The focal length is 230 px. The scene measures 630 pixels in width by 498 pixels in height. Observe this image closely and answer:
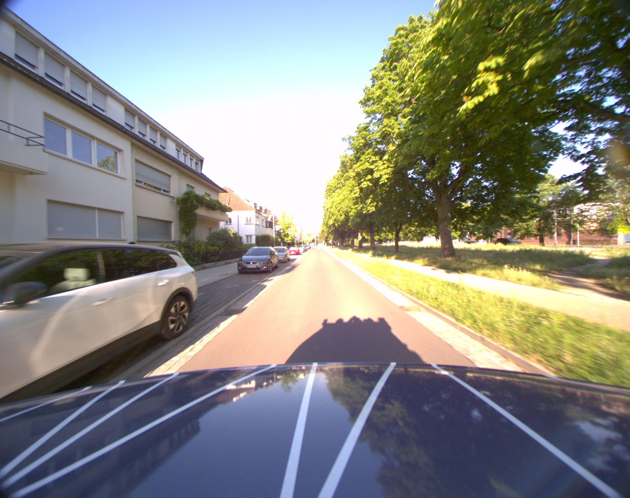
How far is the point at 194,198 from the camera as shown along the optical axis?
16235 mm

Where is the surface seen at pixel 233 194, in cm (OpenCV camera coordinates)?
(-1362, -914, 3874)

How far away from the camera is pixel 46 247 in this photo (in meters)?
8.18

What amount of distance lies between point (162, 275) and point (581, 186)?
43.4 feet

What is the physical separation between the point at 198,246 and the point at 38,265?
12596mm

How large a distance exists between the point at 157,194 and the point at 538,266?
1923 cm

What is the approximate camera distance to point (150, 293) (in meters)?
3.44

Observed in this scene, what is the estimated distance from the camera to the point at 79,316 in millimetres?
2419

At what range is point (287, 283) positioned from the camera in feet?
32.8

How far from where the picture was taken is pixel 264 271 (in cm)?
1213

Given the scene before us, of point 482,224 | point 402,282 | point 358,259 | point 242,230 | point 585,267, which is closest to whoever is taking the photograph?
point 402,282

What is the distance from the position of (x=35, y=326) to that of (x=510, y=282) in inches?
372

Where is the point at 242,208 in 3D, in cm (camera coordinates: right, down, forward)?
(-1154, -650, 3693)

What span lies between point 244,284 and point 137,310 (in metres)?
6.85

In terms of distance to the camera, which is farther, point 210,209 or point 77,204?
point 210,209

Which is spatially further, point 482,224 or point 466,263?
point 482,224

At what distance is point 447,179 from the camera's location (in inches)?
563

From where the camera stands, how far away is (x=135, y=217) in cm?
1241

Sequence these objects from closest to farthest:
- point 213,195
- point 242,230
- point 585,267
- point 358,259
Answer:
point 585,267, point 358,259, point 213,195, point 242,230

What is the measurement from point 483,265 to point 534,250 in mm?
6374

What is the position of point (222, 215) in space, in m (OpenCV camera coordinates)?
(-8.68, -3.15, 21.59)

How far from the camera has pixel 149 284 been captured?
3.49m

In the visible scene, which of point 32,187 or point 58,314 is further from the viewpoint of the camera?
point 32,187
